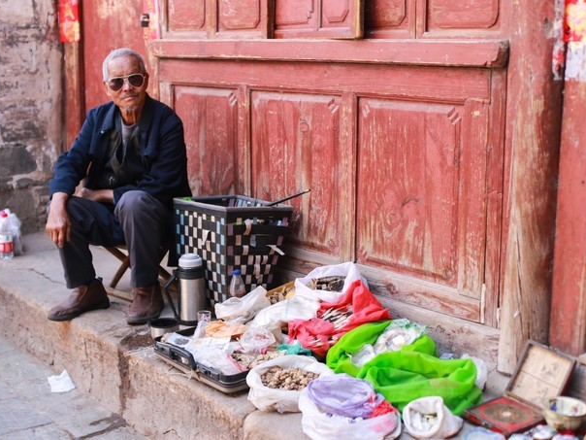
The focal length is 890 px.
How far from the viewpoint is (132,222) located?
508cm

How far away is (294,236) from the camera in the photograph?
17.6ft

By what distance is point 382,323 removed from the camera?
14.5ft

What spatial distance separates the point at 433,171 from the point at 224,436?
1627mm

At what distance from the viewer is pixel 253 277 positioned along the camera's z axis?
203 inches

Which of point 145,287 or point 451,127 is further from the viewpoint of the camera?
point 145,287

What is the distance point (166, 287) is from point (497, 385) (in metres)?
2.00

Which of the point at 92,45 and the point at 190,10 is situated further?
the point at 92,45

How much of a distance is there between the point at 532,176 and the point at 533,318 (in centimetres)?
62

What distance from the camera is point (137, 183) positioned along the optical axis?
5.58 m

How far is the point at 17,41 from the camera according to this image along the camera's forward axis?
24.5 feet

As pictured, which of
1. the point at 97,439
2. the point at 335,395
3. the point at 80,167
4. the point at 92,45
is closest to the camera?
the point at 335,395

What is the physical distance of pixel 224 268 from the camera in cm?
505

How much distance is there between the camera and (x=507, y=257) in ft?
12.6

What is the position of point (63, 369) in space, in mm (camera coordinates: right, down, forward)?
(-1427, 930, 5541)

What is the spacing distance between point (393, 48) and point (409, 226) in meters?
0.91

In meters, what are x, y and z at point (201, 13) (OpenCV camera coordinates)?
(-0.61, -1.36, 5.87)

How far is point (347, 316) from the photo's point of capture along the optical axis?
179 inches

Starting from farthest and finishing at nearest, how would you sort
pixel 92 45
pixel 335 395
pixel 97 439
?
pixel 92 45
pixel 97 439
pixel 335 395

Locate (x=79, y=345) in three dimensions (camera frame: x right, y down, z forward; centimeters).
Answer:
(-128, 75, 531)

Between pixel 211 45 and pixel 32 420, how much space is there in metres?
2.51

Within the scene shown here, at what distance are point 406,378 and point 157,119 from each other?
2.40 metres
